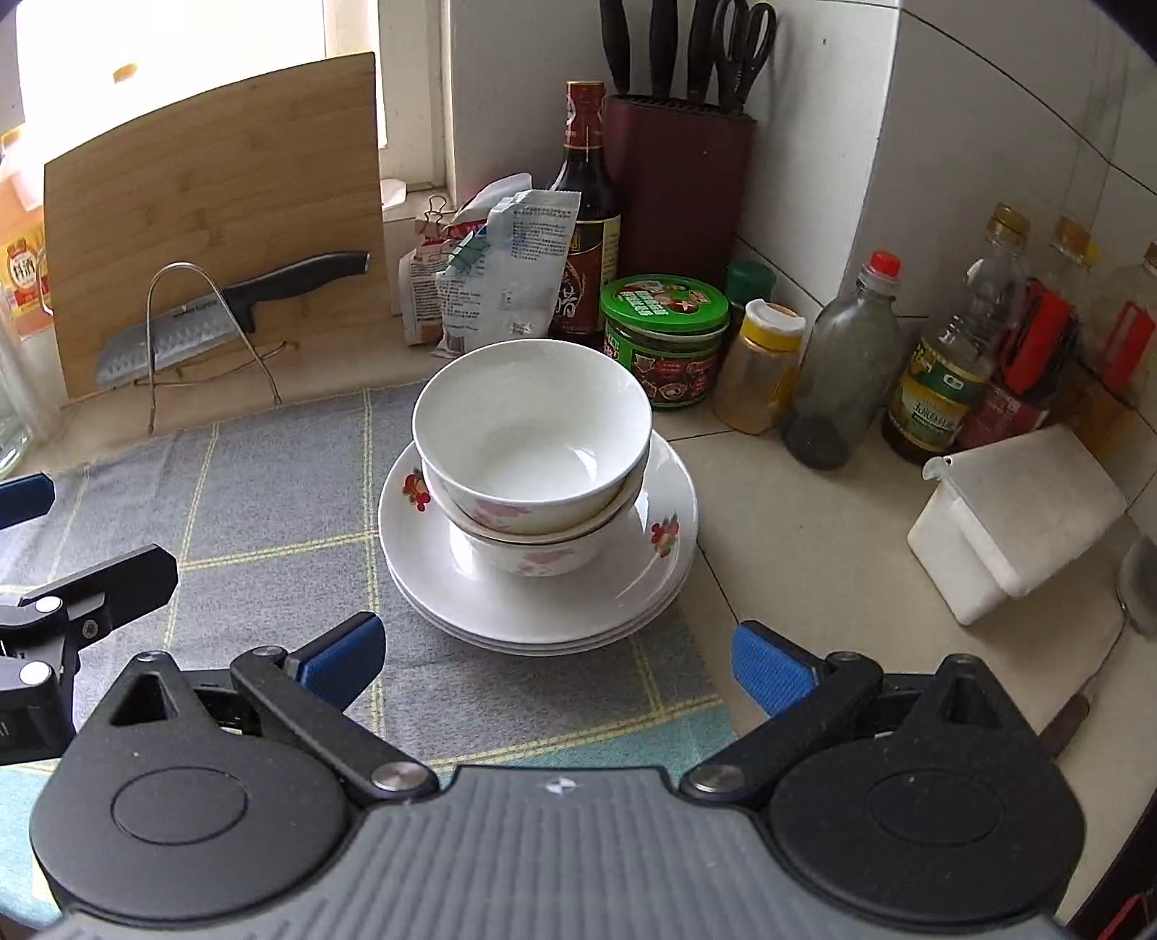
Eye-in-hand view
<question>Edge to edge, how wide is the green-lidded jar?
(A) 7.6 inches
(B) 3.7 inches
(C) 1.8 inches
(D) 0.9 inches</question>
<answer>(B)</answer>
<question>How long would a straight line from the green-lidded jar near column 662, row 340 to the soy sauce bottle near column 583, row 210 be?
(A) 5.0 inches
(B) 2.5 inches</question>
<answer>(A)</answer>
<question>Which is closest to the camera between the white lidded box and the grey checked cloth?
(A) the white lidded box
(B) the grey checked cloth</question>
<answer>(A)</answer>
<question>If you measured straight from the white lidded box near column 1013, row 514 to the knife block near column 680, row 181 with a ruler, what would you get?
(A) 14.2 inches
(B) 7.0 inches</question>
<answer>(A)</answer>
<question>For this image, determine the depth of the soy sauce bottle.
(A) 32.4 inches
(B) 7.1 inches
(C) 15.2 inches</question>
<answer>(C)</answer>
